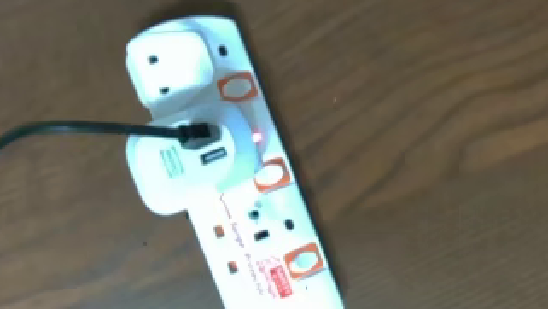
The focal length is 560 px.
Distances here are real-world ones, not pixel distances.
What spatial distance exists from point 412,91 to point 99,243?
0.716 ft

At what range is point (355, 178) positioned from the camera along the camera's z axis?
13.63 inches

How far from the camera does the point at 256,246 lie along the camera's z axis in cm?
31.9

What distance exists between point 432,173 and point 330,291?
0.10 metres

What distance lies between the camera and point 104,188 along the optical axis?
350 mm

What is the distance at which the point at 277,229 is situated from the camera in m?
0.32

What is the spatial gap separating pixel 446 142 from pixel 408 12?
85 millimetres

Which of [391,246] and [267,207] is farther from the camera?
[391,246]

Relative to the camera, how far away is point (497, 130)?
1.132 ft

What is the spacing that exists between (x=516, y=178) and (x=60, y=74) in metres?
0.29

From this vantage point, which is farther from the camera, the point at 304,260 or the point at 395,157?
the point at 395,157

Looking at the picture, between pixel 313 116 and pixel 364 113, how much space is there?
0.106 ft

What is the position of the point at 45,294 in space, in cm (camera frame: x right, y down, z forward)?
(-14.4, 8.9, 34.8)

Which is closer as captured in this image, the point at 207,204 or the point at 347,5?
the point at 207,204

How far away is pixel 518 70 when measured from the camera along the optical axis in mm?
346

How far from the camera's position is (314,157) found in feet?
1.14

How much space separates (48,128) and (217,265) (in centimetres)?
13.7

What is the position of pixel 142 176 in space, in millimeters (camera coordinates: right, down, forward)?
(-69, 12, 295)

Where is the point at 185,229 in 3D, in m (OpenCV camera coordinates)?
(-0.055, 0.047, 0.347)

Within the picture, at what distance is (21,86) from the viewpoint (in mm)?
355

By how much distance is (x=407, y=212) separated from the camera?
0.34 metres
